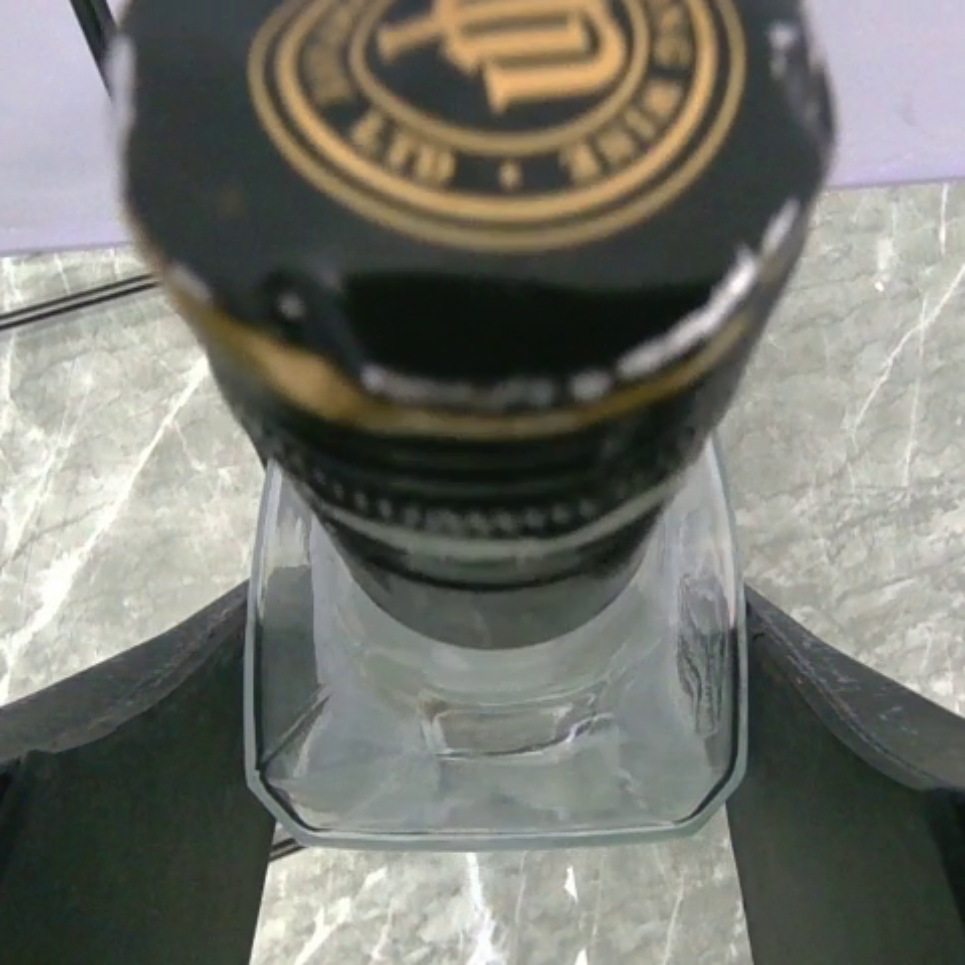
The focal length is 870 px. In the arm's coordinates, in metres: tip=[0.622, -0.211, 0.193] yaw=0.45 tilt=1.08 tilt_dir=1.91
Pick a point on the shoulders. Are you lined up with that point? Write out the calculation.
Shoulders: pixel (499, 708)
Where the gripper would land if lowered straight down: (439, 618)
Error right in the image ≈ -0.004 m
Error up in the image ≈ -0.018 m
Image right, in the arm's axes = (cos(yaw), sin(yaw)) = (cos(0.45), sin(0.45)) = (0.900, 0.435)
Image up, in the arm's axes = (-sin(yaw), cos(yaw)) = (-0.435, 0.900)
Move = error right × image right + error up × image up = -0.004 × (0.900, 0.435) + (-0.018) × (-0.435, 0.900) = (0.004, -0.018) m
Target = tip + move = (0.622, -0.211) + (0.004, -0.018) = (0.626, -0.229) m
Distance to move = √(0.004² + (-0.018)²) = 0.018 m
Lined up (within 0.02 m)? 0.018 < 0.02, so yes
